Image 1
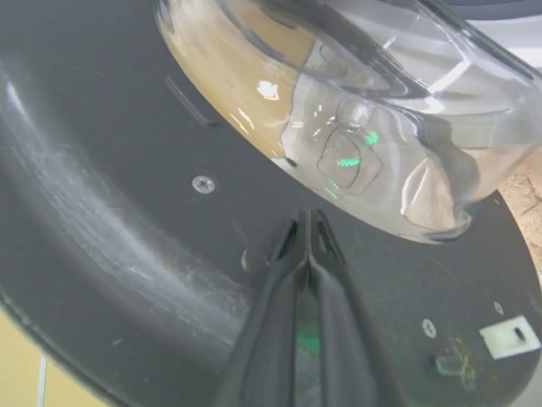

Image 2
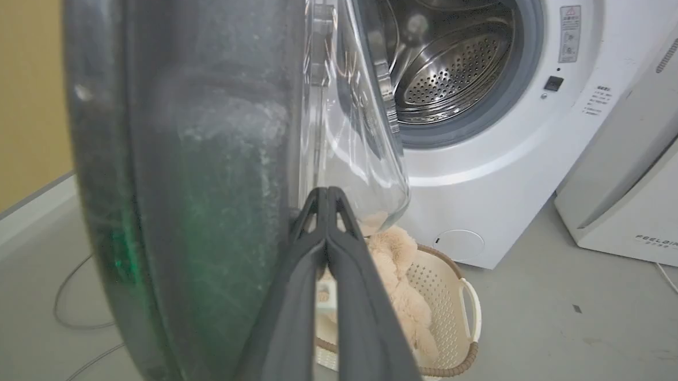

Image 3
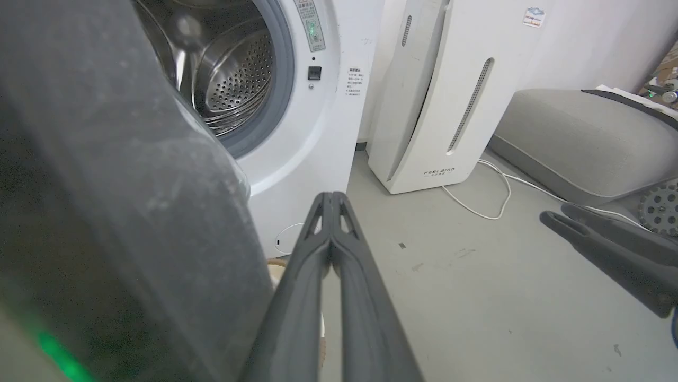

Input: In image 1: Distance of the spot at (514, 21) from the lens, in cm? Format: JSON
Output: {"answer_cm": 26}
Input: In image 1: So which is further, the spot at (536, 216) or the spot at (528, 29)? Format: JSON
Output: {"answer": "spot at (536, 216)"}
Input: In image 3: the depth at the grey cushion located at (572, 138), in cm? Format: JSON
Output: {"answer_cm": 90}
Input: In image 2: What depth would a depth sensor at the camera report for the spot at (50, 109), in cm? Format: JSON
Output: {"answer_cm": 67}
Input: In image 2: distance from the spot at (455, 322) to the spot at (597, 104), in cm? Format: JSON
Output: {"answer_cm": 43}
